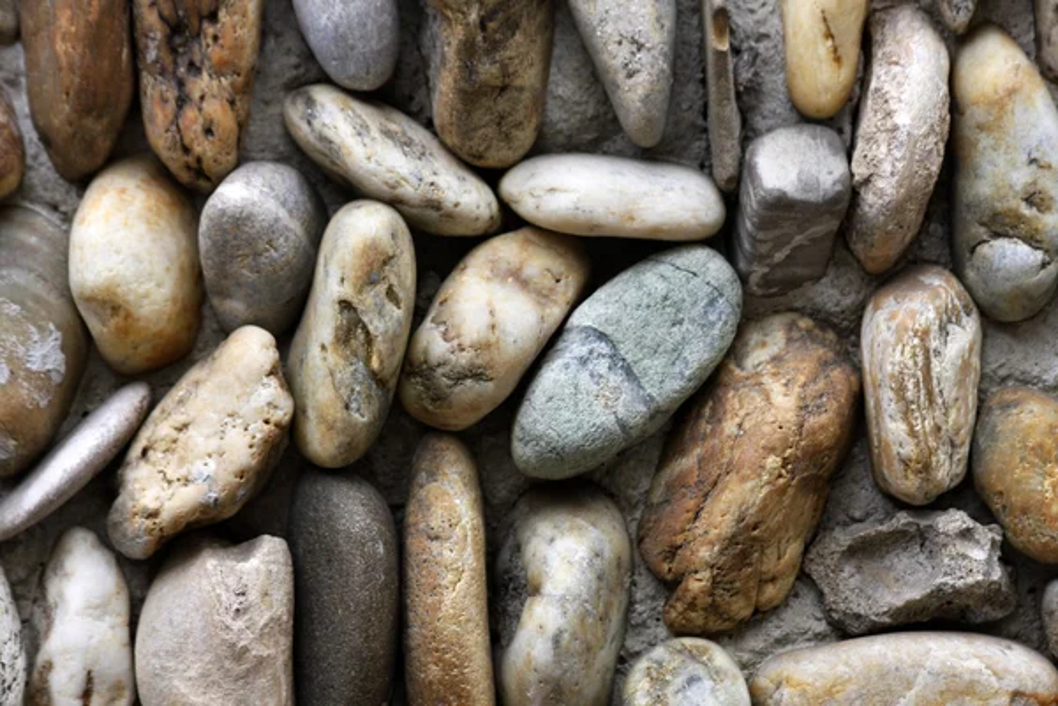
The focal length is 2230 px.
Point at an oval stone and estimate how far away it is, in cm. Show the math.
Location: (351, 332)
Edges: (327, 466), (376, 205)
Size in pixels = √((376 − 327)² + (466 − 205)²) = 266 px
True size ≈ 9.3 cm
Distance = focal length × true size / size in pixels = 2230 × 9.3 / 266 = 78.0 cm
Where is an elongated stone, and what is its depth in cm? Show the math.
Location: (614, 196)
Edges: (499, 186), (723, 209)
Size in pixels = √((723 − 499)² + (209 − 186)²) = 225 px
True size ≈ 8.0 cm
Distance = focal length × true size / size in pixels = 2230 × 8.0 / 225 = 79.3 cm
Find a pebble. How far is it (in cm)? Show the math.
Location: (748, 473)
Edges: (681, 632), (812, 322)
Size in pixels = √((812 − 681)² + (632 − 322)²) = 337 px
True size ≈ 12.3 cm
Distance = focal length × true size / size in pixels = 2230 × 12.3 / 337 = 81.4 cm
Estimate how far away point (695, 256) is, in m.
0.811
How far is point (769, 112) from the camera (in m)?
0.810
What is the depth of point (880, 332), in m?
0.808
